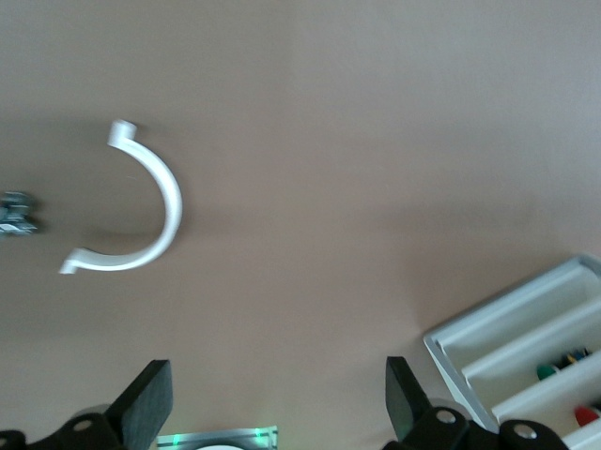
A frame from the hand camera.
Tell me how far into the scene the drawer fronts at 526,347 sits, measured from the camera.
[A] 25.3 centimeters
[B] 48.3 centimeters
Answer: [B]
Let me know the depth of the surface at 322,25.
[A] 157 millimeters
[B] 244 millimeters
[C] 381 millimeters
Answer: [C]
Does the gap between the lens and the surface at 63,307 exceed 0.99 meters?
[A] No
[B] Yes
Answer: [A]
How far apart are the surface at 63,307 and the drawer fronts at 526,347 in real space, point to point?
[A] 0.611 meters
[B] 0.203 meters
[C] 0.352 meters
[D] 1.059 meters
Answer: [A]
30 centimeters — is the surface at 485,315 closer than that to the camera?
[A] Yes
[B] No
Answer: [B]
